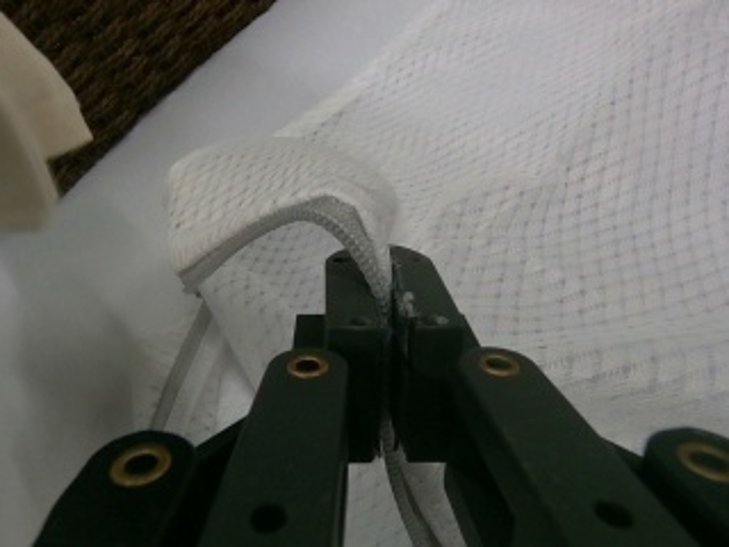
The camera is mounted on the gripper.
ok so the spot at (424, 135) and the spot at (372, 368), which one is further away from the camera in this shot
The spot at (424, 135)
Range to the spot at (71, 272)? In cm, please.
Roughly 25.6 centimetres
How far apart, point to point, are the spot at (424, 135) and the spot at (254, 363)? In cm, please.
Roughly 13.0 centimetres
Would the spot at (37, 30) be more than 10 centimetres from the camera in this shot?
Yes
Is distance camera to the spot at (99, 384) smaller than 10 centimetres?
No
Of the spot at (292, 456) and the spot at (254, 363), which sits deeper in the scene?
The spot at (254, 363)
